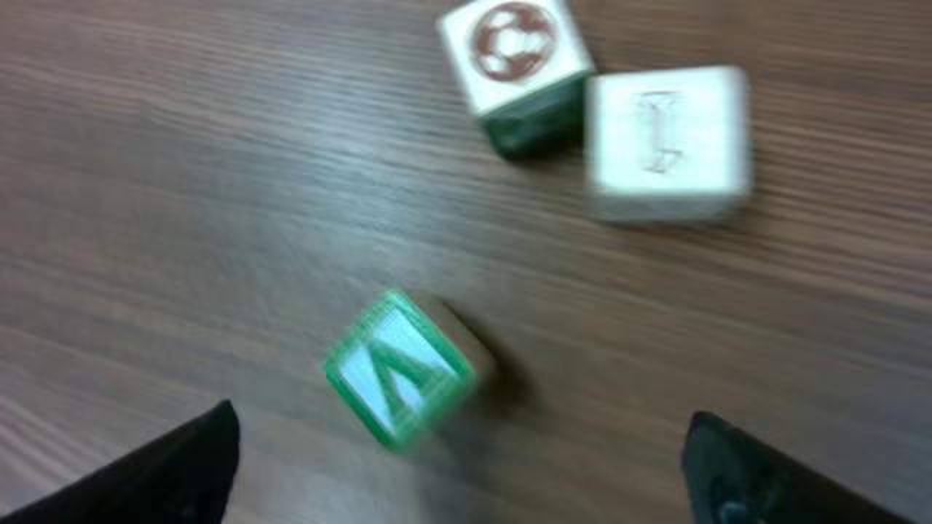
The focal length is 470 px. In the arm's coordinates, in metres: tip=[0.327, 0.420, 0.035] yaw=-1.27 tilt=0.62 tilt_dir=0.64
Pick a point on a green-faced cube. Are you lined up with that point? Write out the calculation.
Green-faced cube: pixel (401, 363)
Going straight down, the gripper lands at: (498, 403)
Gap right in the picture ≈ -0.019 m
Gap up in the picture ≈ 0.013 m
Picture right, in the arm's axes = (cos(yaw), sin(yaw)) = (cos(-1.27), sin(-1.27)) = (0.296, -0.955)
Picture up, in the arm's axes = (-sin(yaw), cos(yaw)) = (0.955, 0.296)
Move = gap right × picture right + gap up × picture up = -0.019 × (0.296, -0.955) + 0.013 × (0.955, 0.296) = (0.007, 0.022) m
Goal = tip + move = (0.327, 0.420) + (0.007, 0.022) = (0.334, 0.442) m
Distance to move = √(0.007² + 0.022²) = 0.023 m
Lined up (within 0.02 m)? 0.023 ≥ 0.02, so no
